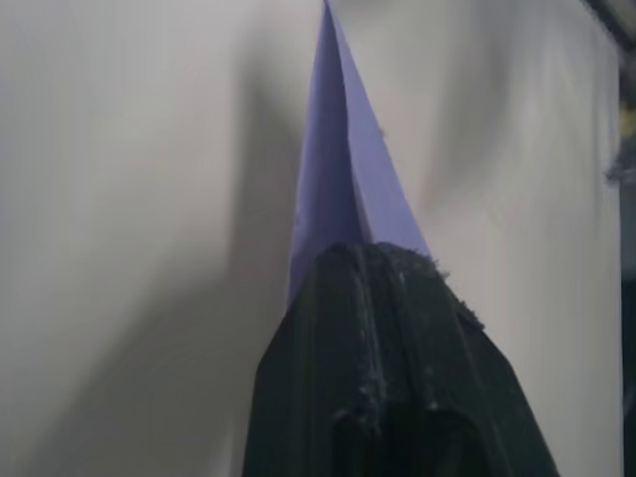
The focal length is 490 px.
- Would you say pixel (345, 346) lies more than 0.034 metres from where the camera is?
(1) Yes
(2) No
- (1) Yes
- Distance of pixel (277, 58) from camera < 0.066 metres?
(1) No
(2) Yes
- (1) No
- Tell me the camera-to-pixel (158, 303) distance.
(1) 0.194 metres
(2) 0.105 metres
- (2) 0.105 metres
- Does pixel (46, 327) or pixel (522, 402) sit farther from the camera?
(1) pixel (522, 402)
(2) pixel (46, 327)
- (2) pixel (46, 327)
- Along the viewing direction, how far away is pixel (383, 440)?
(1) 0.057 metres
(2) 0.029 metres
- (1) 0.057 metres
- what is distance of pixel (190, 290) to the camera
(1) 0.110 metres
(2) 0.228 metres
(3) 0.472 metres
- (1) 0.110 metres
